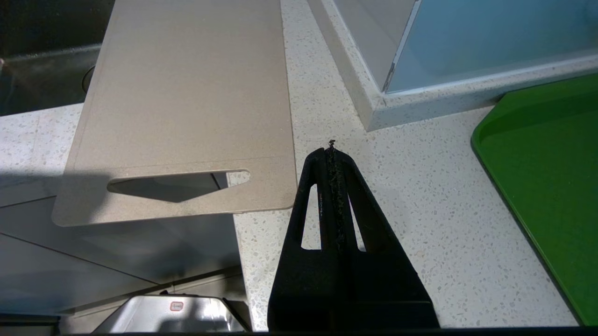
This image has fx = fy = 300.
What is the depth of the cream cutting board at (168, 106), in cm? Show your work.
True size: about 25.6 cm
Opposite edges: (80, 114), (289, 97)
Size in pixels = sqrt((289 - 80)^2 + (114 - 97)^2) = 210 px
Distance = focal length * true size / size in pixels = 300 * 25.6 / 210 = 36.6 cm
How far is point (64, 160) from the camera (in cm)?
34.3
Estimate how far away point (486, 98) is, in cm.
37.2
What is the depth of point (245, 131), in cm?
35.8
